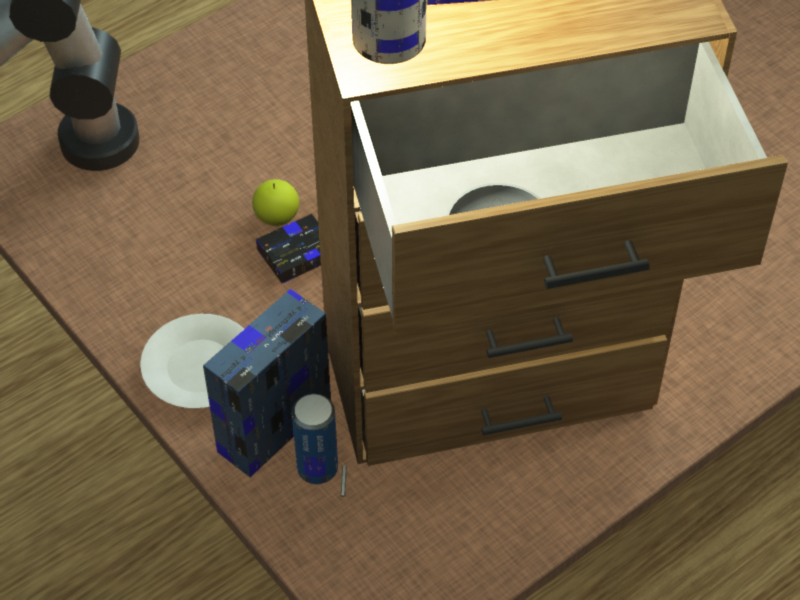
Of the point at (398, 1) and the can at pixel (315, 438), nearest the camera position is the point at (398, 1).
Comparing the point at (676, 279) with the plate at pixel (185, 357), the object at greater depth is the plate at pixel (185, 357).
The point at (285, 238) is at a depth of 2.33 m.
